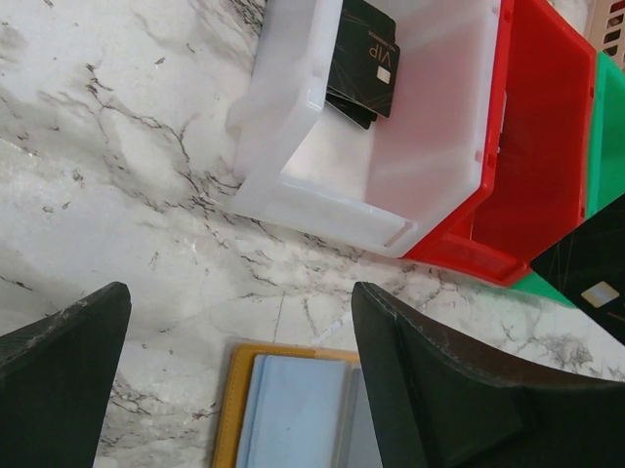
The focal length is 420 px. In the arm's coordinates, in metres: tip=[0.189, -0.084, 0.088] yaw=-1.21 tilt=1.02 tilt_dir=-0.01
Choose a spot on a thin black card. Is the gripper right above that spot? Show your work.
Thin black card: at (607, 265)
Spot straight below the gripper: (167, 282)
Gap right in the image ≈ 0.140 m
Gap up in the image ≈ 0.008 m
Image right, in the arm's axes = (cos(yaw), sin(yaw)) = (cos(-1.21), sin(-1.21)) = (0.353, -0.936)
Image up, in the arm's axes = (-sin(yaw), cos(yaw)) = (0.936, 0.353)
Move = gap right × image right + gap up × image up = 0.140 × (0.353, -0.936) + 0.008 × (0.936, 0.353) = (0.057, -0.128) m
New position = tip + move = (0.189, -0.084) + (0.057, -0.128) = (0.246, -0.212) m
Distance to move = √(0.057² + (-0.128)²) = 0.140 m
Lined up (within 0.02 m)? 0.140 ≥ 0.02, so no
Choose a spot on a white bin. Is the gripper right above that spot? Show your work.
White bin: at (357, 185)
Spot straight below the gripper: (167, 282)
Gap right in the image ≈ 0.131 m
Gap up in the image ≈ 0.062 m
Image right, in the arm's axes = (cos(yaw), sin(yaw)) = (cos(-1.21), sin(-1.21)) = (0.353, -0.936)
Image up, in the arm's axes = (-sin(yaw), cos(yaw)) = (0.936, 0.353)
Move = gap right × image right + gap up × image up = 0.131 × (0.353, -0.936) + 0.062 × (0.936, 0.353) = (0.104, -0.101) m
New position = tip + move = (0.189, -0.084) + (0.104, -0.101) = (0.293, -0.185) m
Distance to move = √(0.104² + (-0.101)²) = 0.145 m
Lined up (within 0.02 m)? 0.145 ≥ 0.02, so no
